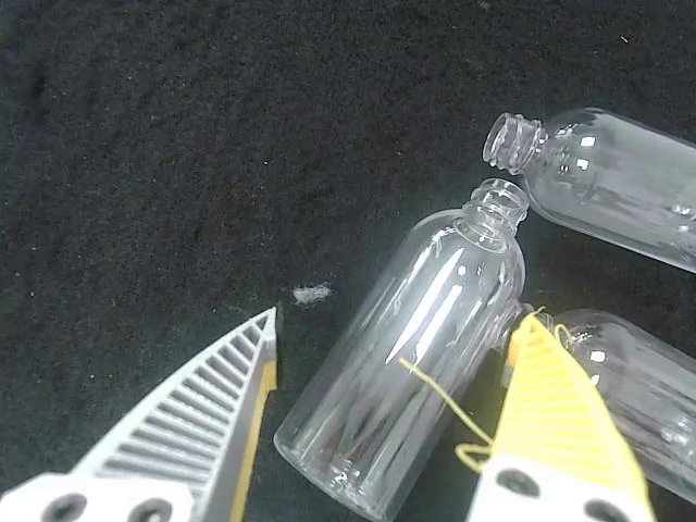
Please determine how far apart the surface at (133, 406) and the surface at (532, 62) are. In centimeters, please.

My estimate is 20.5 centimeters.

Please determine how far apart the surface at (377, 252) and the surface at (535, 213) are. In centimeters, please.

My estimate is 6.6 centimeters.

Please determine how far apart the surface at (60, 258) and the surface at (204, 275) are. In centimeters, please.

My estimate is 4.9 centimeters.

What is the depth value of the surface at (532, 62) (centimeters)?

It's about 21.1 centimeters away.

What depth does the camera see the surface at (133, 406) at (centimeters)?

Somewhere near 16.3 centimeters.

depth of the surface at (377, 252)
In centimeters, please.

Close to 18.4 centimeters.

